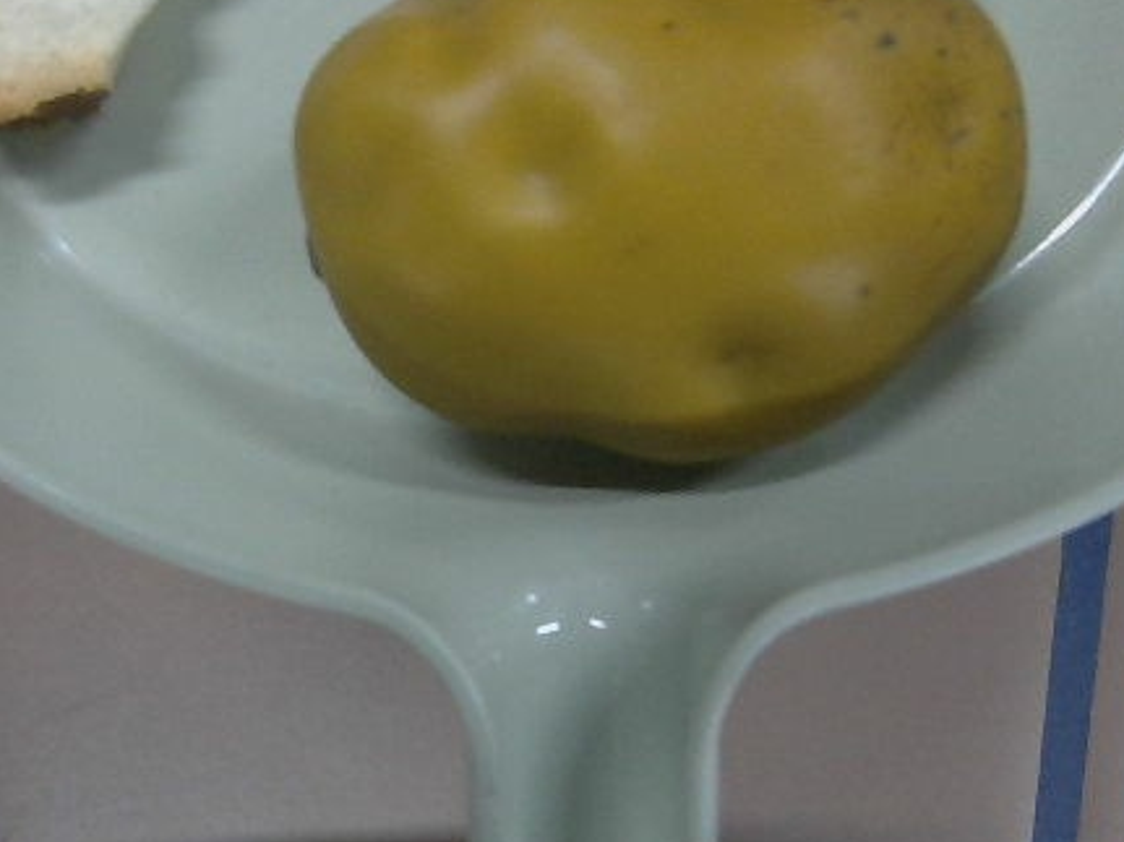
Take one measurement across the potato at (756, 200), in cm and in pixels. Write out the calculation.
Physical span ≈ 8.5 cm
Endpoints: (298, 128), (1007, 240)
Span in the image = √((1007 − 298)² + (240 − 128)²) = 718 px
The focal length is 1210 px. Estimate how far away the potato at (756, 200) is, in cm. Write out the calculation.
Distance from the camera = focal length × physical span / span in the image = 1210 × 8.5 / 718 = 14.3 cm
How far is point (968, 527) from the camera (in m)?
0.14
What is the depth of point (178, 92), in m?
0.18
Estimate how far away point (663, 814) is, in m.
0.14
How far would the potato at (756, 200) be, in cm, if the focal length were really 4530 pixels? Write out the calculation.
Distance from the camera = focal length × physical span / span in the image = 4530 × 8.5 / 718 = 53.6 cm
